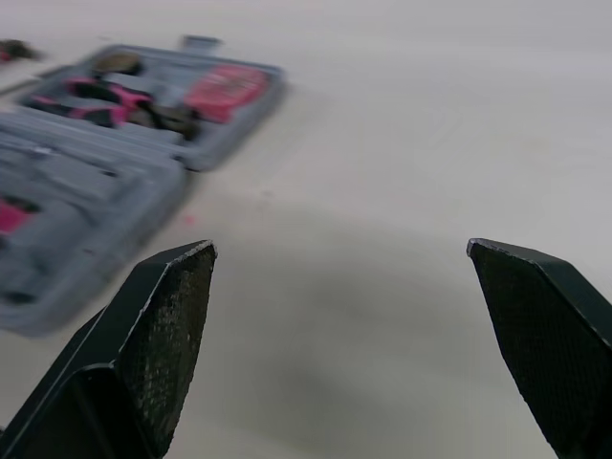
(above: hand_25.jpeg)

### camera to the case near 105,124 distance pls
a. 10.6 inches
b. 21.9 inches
a. 10.6 inches

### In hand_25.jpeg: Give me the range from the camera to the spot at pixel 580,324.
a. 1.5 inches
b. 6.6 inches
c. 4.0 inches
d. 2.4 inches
d. 2.4 inches

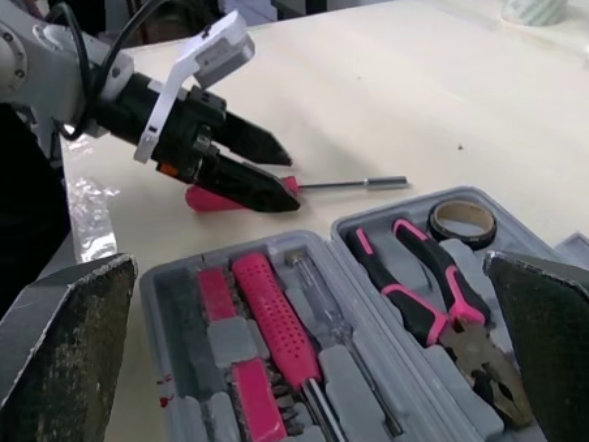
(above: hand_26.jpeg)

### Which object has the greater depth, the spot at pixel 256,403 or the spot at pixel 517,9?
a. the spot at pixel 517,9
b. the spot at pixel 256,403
a. the spot at pixel 517,9

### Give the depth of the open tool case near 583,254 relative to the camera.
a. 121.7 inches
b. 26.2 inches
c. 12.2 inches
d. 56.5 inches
c. 12.2 inches

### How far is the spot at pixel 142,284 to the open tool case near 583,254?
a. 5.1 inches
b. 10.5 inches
b. 10.5 inches

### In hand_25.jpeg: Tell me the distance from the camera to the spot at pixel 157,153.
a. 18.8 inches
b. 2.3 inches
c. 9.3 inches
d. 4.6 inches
c. 9.3 inches

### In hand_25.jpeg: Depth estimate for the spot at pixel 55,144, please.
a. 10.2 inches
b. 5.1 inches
a. 10.2 inches

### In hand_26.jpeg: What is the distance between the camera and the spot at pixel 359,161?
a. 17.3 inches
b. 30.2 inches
a. 17.3 inches

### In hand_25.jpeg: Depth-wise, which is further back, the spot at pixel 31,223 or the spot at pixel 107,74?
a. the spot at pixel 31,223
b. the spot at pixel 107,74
b. the spot at pixel 107,74

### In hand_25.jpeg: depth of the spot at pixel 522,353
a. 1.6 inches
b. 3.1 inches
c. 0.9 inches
b. 3.1 inches

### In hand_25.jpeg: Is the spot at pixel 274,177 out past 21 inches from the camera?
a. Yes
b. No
b. No

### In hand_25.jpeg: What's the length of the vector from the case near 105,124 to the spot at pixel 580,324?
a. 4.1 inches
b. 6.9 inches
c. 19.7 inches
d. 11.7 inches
d. 11.7 inches

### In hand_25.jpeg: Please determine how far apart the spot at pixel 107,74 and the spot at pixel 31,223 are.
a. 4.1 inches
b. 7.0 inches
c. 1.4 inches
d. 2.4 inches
b. 7.0 inches

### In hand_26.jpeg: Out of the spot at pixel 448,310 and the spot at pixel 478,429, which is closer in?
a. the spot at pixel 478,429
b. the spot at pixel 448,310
a. the spot at pixel 478,429

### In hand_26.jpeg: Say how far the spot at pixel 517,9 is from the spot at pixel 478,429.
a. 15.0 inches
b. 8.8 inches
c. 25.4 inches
c. 25.4 inches

